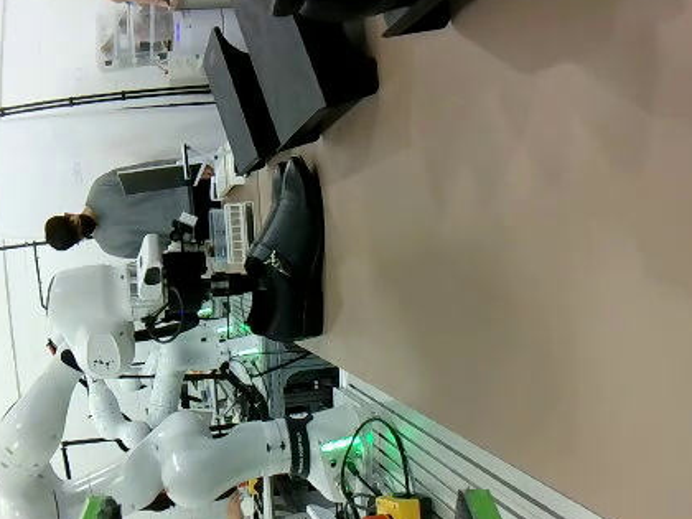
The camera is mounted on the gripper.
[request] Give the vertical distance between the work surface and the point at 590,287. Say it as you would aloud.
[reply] zero centimetres
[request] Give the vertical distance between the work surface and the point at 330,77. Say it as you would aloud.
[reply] six centimetres
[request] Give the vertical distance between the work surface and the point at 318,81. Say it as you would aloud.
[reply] seven centimetres
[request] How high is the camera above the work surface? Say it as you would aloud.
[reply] twenty-four centimetres
